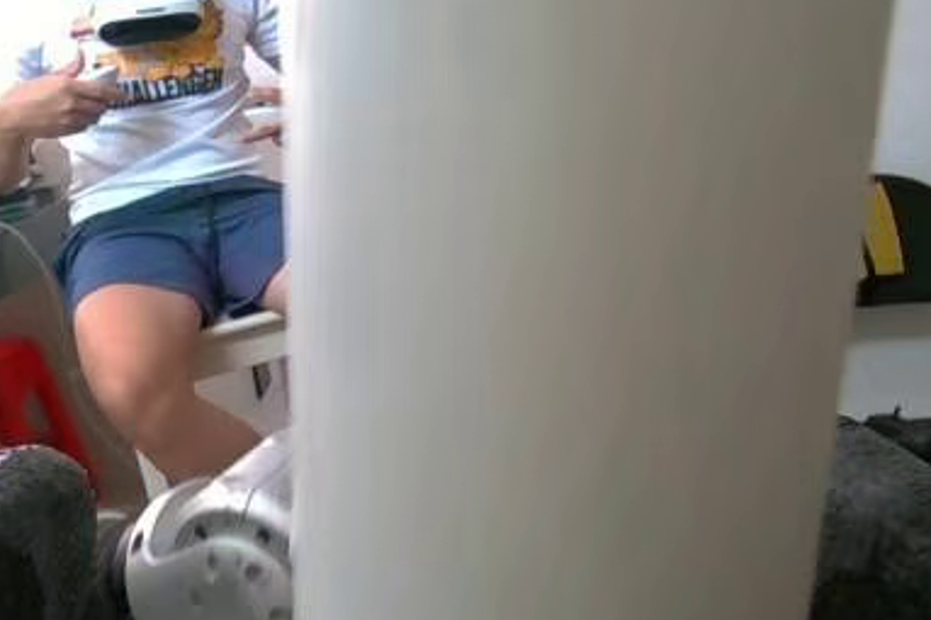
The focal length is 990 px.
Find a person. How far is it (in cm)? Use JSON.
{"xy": [164, 154], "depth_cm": 117.5}
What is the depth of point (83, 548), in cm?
9.6
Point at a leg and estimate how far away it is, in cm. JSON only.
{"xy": [599, 375], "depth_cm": 5.8}
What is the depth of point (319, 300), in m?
0.065
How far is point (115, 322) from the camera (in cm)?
106.2
